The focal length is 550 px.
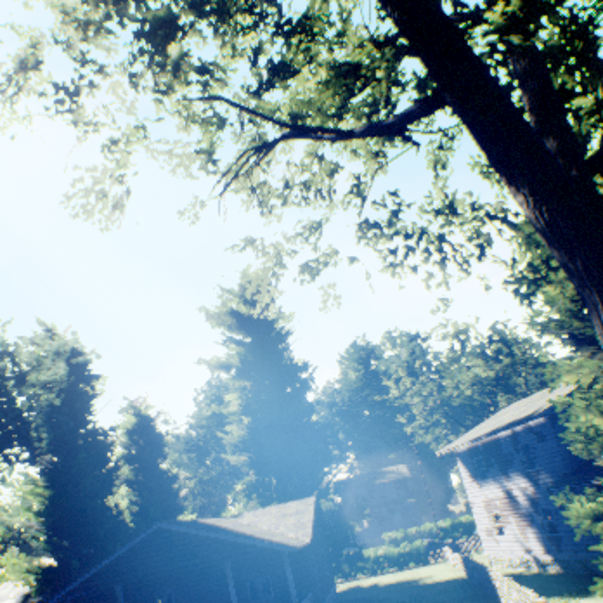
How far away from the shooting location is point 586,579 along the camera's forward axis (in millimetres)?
25172

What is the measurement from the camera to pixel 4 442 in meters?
27.7

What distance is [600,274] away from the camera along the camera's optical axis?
13.5ft

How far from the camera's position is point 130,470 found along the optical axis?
40.0 m

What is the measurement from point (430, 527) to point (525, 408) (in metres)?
33.4

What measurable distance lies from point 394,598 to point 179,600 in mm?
12815

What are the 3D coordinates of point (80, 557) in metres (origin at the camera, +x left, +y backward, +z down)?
(12.93, -29.37, 14.94)

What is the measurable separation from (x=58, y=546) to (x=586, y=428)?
26.8 m

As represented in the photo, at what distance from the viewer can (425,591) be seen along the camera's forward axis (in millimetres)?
30619

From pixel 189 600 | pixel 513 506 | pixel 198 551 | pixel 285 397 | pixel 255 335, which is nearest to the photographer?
pixel 198 551

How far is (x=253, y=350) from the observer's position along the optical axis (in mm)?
41965

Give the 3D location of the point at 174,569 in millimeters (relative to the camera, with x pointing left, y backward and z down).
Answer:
(5452, -21668, 11457)

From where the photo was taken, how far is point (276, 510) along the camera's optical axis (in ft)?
101

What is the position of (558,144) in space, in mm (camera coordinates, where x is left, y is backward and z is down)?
(-2117, -5118, -1229)

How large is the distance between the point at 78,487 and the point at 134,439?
11.8m

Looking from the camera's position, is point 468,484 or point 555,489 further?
point 468,484

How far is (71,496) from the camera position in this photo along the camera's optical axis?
29370 millimetres

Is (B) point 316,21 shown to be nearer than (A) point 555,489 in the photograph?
Yes

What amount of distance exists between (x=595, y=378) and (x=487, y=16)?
16574mm

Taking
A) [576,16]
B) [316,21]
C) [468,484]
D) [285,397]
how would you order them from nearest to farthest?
[576,16], [316,21], [468,484], [285,397]

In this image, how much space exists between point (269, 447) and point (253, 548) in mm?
17731

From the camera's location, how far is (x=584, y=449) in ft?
56.4

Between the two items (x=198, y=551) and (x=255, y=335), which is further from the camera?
(x=255, y=335)
